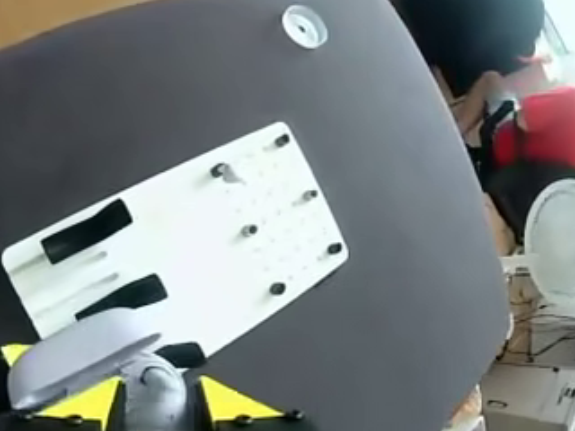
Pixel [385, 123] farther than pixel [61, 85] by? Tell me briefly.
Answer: 217 mm more distance.
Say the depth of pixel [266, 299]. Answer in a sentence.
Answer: The camera is 344 mm from pixel [266, 299].
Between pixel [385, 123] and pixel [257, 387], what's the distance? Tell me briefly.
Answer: approx 364 mm
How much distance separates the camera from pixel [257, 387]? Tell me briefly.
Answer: Depth: 330 mm.
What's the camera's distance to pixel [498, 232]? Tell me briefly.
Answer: 2103 mm.
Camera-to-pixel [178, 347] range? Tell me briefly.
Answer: Depth: 265 mm.
